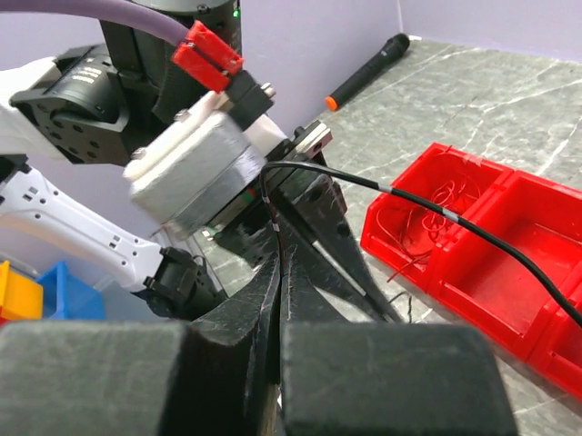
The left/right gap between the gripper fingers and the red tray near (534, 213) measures 30cm to the right.
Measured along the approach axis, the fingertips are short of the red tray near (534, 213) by 21cm.
